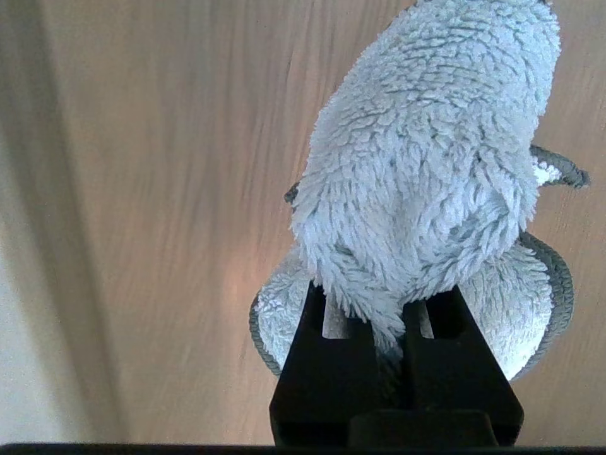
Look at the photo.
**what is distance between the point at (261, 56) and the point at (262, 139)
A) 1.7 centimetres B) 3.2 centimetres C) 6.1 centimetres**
C) 6.1 centimetres

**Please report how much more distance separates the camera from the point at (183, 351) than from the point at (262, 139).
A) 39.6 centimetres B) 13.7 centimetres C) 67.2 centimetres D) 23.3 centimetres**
B) 13.7 centimetres

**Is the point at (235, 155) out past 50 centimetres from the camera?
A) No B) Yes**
A) No

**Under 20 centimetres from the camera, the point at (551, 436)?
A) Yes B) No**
B) No

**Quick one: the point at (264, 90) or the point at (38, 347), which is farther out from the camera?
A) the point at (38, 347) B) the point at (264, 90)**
A) the point at (38, 347)

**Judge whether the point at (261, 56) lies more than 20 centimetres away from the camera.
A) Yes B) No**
A) Yes

